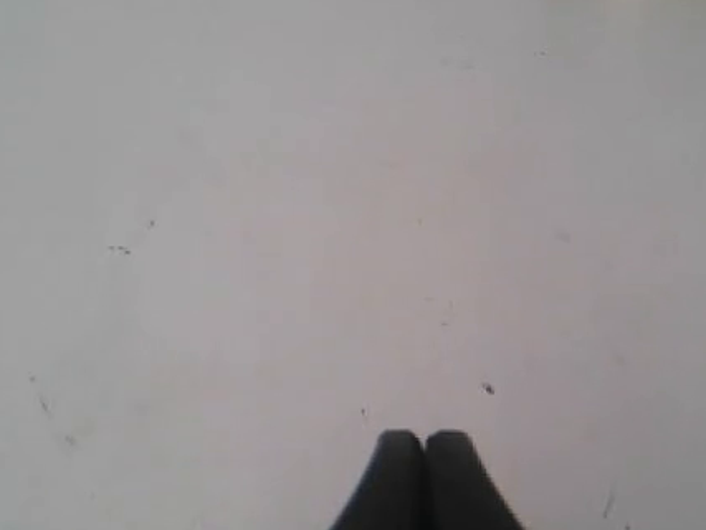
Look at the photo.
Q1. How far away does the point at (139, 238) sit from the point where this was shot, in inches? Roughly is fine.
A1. 13 in.

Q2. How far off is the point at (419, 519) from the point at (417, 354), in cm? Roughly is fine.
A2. 18 cm.

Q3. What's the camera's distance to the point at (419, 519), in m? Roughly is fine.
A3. 0.09 m.

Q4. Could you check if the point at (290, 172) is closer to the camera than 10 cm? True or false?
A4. False.

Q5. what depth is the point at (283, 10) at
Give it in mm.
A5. 445 mm.

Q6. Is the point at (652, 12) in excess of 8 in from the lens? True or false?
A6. True.

